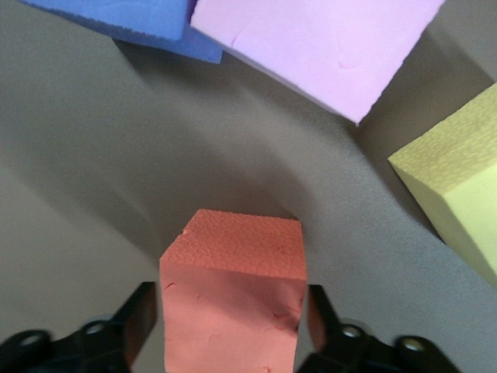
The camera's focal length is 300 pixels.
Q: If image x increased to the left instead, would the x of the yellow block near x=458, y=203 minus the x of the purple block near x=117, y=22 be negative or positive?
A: negative
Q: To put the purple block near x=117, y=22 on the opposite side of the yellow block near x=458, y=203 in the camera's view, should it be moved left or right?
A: right
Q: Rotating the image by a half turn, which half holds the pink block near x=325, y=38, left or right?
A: left
